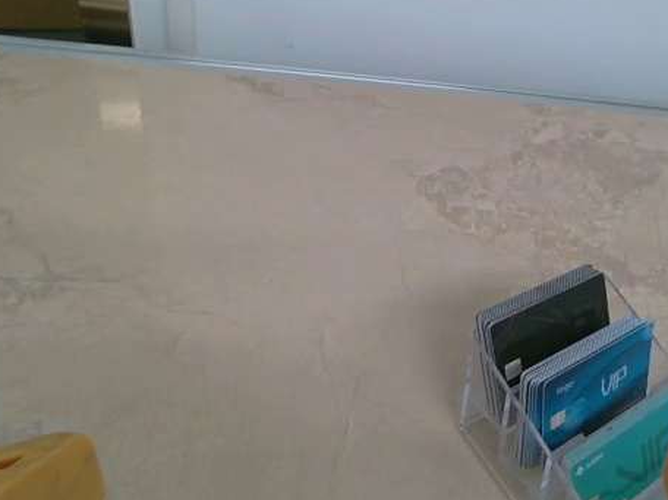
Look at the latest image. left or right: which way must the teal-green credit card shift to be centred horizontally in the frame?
left
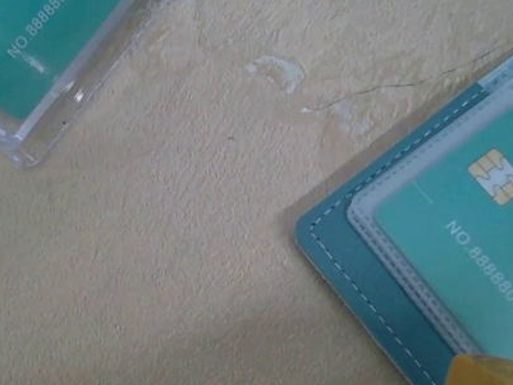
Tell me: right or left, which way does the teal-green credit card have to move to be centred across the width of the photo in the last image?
left
